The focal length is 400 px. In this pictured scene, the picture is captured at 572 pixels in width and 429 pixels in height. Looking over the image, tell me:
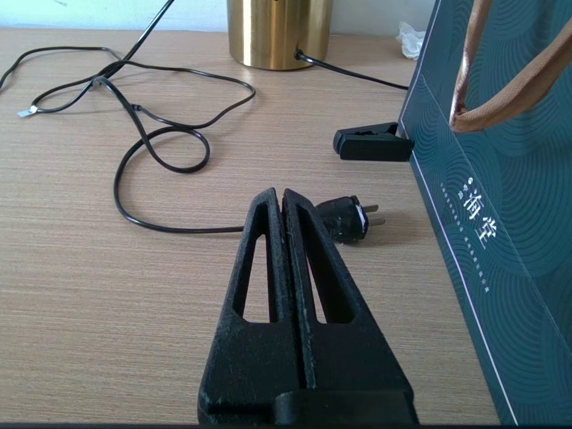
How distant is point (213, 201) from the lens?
0.303 meters

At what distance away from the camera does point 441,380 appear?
0.217 m

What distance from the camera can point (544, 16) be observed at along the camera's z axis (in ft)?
0.634

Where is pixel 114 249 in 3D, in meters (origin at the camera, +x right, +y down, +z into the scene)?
(-0.118, 0.024, 0.260)

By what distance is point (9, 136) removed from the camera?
0.341m

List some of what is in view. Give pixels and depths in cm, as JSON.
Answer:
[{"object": "black power plug", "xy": [342, 219], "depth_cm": 27.1}, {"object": "black clip", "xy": [370, 144], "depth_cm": 34.6}, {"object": "dark green bag", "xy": [521, 226], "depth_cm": 20.3}]

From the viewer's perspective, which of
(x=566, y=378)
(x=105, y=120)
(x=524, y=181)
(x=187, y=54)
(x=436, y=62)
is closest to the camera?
(x=566, y=378)

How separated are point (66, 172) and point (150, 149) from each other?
0.233ft

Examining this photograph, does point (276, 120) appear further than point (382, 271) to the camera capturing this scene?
Yes

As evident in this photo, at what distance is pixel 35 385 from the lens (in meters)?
0.193

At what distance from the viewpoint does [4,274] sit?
0.783 feet

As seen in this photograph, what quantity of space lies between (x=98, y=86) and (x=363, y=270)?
0.344m

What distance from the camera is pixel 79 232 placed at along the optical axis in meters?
0.269

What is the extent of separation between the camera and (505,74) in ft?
0.718

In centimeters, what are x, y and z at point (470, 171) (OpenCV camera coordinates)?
(11.1, -2.6, 25.3)

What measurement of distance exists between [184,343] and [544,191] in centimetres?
19.4

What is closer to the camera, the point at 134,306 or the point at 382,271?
the point at 134,306

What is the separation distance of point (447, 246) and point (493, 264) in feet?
0.167
